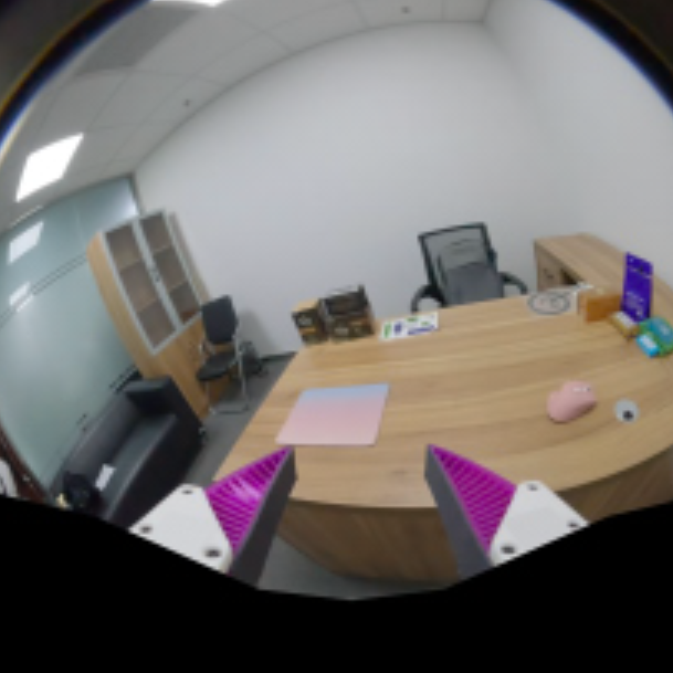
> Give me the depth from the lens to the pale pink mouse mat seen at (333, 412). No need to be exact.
approx. 0.71 metres
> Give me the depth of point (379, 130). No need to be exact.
approx. 1.63 metres
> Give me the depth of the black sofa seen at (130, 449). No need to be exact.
approx. 1.50 metres
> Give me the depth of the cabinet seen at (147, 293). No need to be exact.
approx. 2.02 metres
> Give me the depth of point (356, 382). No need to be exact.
approx. 0.80 metres
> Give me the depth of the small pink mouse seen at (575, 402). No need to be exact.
approx. 0.40 metres
